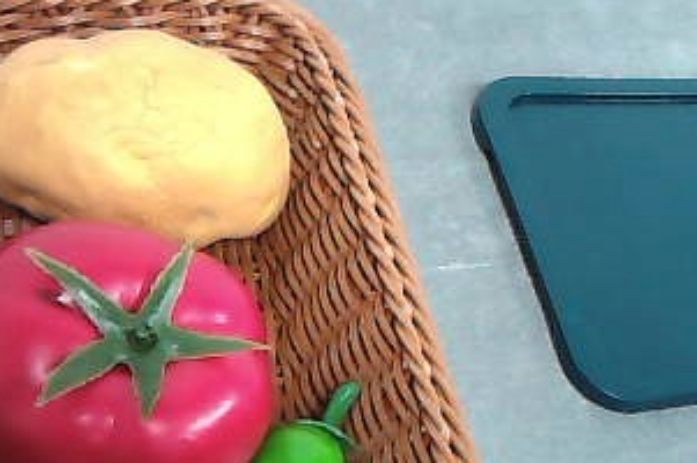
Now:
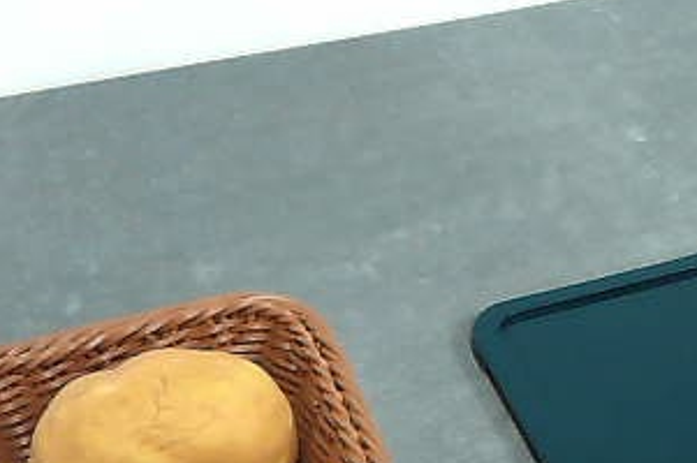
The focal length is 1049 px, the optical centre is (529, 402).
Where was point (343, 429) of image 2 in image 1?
[357, 187]
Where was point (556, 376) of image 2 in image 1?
[561, 178]
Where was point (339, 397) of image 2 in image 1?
[355, 146]
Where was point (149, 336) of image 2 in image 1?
[126, 9]
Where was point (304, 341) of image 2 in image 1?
[317, 66]
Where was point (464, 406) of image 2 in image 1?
[457, 186]
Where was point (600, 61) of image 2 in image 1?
out of view
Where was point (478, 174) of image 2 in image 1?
out of view
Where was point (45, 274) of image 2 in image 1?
out of view
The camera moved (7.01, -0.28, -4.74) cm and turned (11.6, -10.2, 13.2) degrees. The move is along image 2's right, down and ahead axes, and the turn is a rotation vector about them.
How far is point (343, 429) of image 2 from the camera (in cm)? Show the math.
In image 1: (357, 187)
Lens distortion: small
Corrected for the turn = (357, 187) rotated by (-11.6, 10.2, -13.2) degrees = (527, 425)
Shift in x = 527 − 343 = 184 px
Pixels from centre = 527 − 529 = -2 px
Depth = (focal length × move right − pixels from centre × move ahead) ÷ shift = (1049 × 7.01 − (-2) × (-4.74)) ÷ 184 = (7353.49 − 9.48) ÷ 184 = 7344.01 ÷ 184 = 39.9 cm
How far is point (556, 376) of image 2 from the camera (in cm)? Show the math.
In image 1: (561, 178)
Lens distortion: small
Corrected for the turn = (561, 178) rotated by (-11.6, 10.2, -13.2) degrees = (719, 368)
Shift in x = 719 − 556 = 163 px
Pixels from centre = 719 − 529 = 190 px
Depth = (focal length × move right − pixels from centre × move ahead) ÷ shift = (1049 × 7.01 − 190 × (-4.74)) ÷ 163 = (7353.49 − (-900.6)) ÷ 163 = 8254.09 ÷ 163 = 50.6 cm
